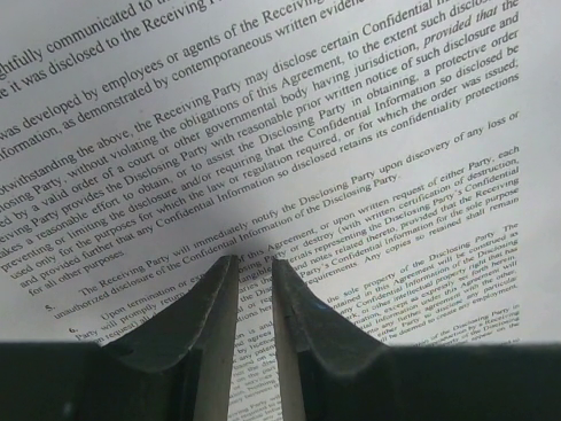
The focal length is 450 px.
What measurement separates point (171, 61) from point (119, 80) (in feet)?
0.046

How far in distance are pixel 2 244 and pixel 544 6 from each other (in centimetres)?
16.4

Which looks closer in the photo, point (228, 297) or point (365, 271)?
point (228, 297)

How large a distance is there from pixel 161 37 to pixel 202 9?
0.012 m

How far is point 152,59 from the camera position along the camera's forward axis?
11.0cm

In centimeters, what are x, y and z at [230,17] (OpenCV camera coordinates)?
(-1.2, -4.7, 10.8)

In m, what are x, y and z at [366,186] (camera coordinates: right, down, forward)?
(0.026, -0.007, 0.141)

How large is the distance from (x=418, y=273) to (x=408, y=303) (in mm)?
16

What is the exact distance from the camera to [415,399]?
0.103ft

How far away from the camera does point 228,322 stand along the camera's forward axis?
125 millimetres

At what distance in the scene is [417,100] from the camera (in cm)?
12.7

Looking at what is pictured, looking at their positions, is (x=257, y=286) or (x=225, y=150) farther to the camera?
(x=257, y=286)

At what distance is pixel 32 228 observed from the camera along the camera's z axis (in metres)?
0.129

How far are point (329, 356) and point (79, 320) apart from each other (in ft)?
0.378

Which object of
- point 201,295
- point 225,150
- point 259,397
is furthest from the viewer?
point 259,397

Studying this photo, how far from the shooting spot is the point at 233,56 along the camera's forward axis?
4.47 inches

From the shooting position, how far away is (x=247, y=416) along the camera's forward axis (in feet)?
0.666

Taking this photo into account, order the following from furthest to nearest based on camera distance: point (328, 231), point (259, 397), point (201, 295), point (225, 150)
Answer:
1. point (259, 397)
2. point (328, 231)
3. point (225, 150)
4. point (201, 295)

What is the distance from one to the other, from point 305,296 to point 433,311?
0.098m

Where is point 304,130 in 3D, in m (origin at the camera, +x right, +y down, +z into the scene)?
(0.007, -0.023, 0.128)

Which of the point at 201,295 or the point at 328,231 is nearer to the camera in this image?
the point at 201,295

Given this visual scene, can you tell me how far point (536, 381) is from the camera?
3.3 centimetres

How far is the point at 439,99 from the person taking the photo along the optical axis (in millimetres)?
128
